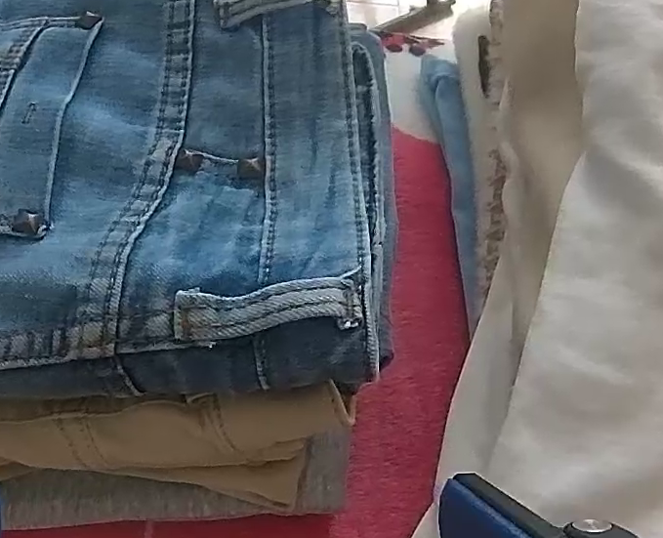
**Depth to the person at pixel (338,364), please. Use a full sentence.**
There isn't a person in this view.

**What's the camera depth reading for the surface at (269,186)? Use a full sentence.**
In this image, the depth of the surface at (269,186) is roughly 0.236 m.

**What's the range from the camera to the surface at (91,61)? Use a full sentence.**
The scene depth at the surface at (91,61) is 0.254 m.

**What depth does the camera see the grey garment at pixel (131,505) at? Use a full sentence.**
Relative to the camera, the grey garment at pixel (131,505) sits at a depth of 0.248 m.

